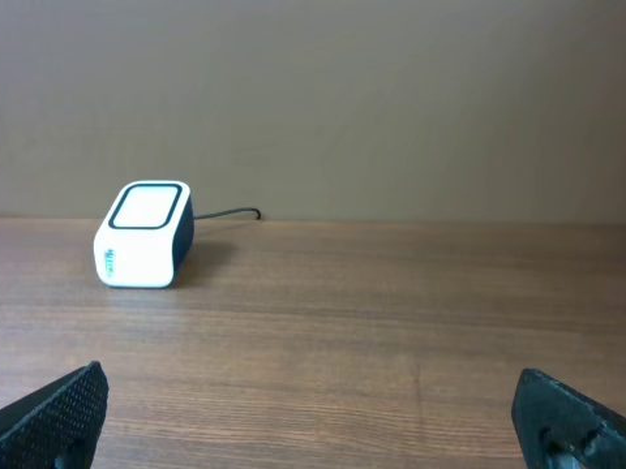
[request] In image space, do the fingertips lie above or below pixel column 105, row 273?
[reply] Below
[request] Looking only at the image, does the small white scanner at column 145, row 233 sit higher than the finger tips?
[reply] Yes
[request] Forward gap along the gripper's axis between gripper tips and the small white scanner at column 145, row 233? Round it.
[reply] 35 cm
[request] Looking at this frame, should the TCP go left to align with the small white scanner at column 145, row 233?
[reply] Yes
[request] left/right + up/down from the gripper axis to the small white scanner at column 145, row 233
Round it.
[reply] 18 cm left, 12 cm down
